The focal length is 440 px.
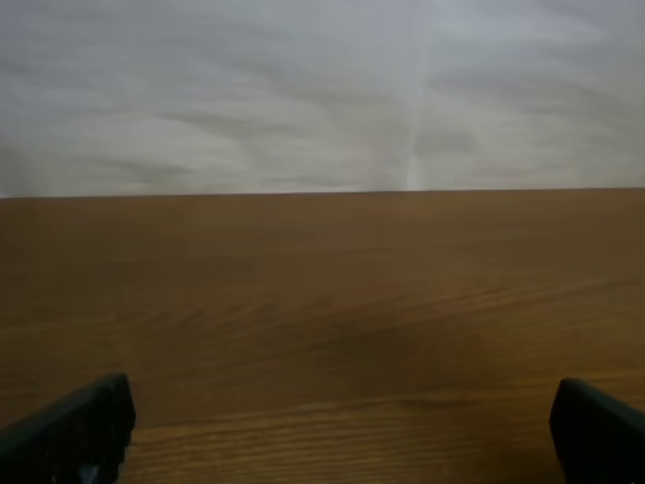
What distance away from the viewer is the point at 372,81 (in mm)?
586

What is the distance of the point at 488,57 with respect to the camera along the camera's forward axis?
592mm

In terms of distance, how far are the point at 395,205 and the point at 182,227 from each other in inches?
11.60

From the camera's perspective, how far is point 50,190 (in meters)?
0.590

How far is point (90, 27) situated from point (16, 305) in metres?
0.322

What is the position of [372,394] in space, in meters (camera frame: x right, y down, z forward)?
(0.038, 0.114, 0.324)

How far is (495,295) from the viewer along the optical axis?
44.4cm

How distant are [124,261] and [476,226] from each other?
1.432ft

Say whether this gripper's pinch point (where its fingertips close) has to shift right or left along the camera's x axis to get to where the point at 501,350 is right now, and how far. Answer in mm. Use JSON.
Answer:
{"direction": "right", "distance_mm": 153}

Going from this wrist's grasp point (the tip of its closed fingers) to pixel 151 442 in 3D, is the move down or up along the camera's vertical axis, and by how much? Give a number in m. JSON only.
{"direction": "down", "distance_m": 0.094}

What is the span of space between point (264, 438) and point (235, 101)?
1.412 feet

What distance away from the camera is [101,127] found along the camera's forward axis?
561 mm

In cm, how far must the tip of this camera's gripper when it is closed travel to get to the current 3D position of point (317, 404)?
23.3

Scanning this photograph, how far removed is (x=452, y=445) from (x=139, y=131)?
1.687 feet

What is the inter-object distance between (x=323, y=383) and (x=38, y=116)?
48.5 cm

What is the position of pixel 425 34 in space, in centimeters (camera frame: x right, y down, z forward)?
(13.5, -27.2, 56.5)

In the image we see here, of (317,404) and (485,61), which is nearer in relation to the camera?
(317,404)

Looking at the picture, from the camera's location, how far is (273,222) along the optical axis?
562 mm

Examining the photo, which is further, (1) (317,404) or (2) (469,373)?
(2) (469,373)

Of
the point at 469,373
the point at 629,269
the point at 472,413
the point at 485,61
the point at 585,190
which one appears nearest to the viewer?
the point at 472,413

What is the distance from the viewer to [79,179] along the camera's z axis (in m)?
0.590

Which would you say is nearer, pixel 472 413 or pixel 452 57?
pixel 472 413

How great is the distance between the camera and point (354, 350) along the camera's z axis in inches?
14.42

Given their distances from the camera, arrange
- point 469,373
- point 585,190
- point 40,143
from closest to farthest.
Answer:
point 469,373, point 40,143, point 585,190

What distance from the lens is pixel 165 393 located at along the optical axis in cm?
31.8

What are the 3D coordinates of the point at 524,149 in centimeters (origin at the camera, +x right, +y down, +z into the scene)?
(31.9, -14.5, 67.4)

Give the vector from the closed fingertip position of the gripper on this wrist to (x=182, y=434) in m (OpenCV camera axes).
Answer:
(-0.096, 0.091, 0.192)
